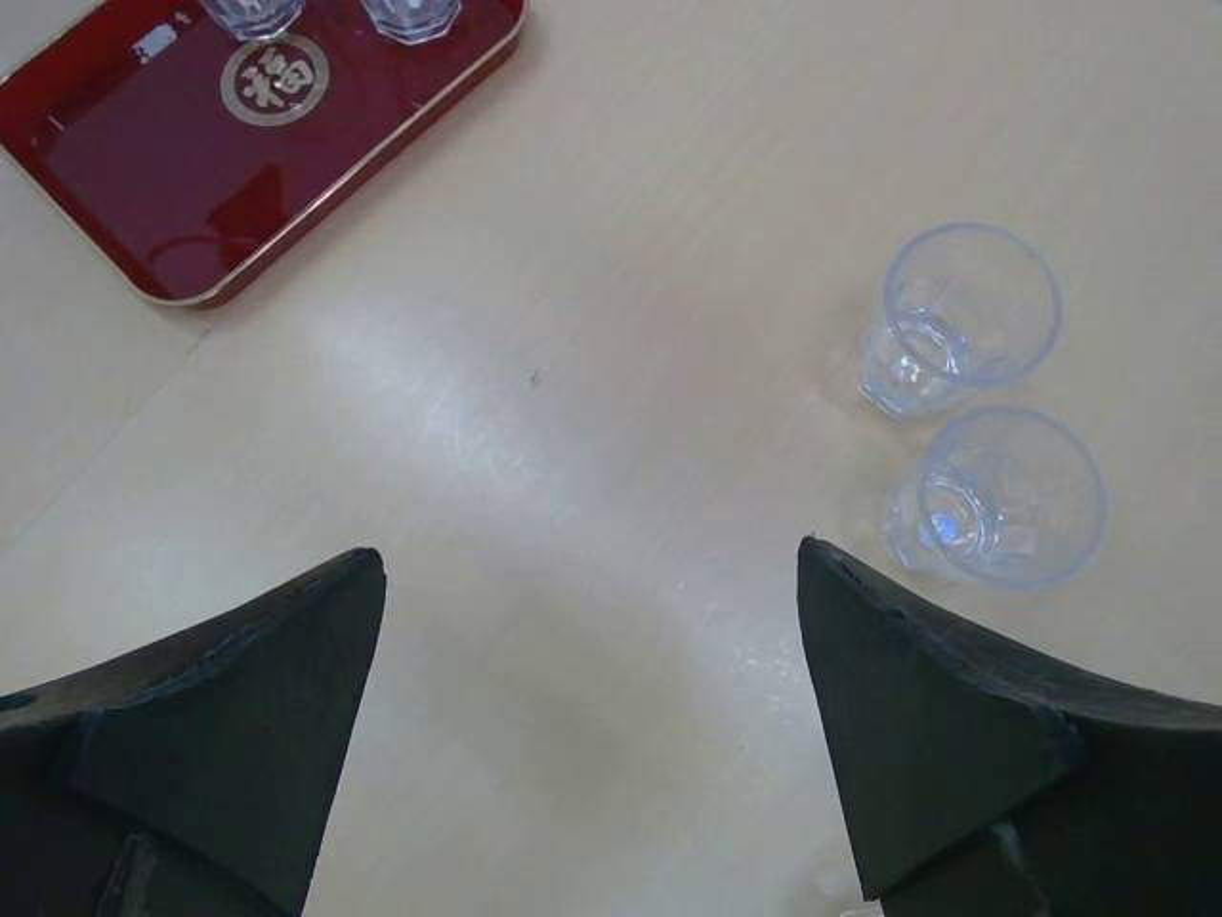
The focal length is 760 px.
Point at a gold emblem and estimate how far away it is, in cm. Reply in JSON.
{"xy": [273, 81], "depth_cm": 37.9}
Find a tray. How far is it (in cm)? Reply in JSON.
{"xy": [193, 148], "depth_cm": 37.1}
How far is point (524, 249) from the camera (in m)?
0.357
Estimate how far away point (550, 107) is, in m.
0.374
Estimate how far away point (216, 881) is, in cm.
8.7
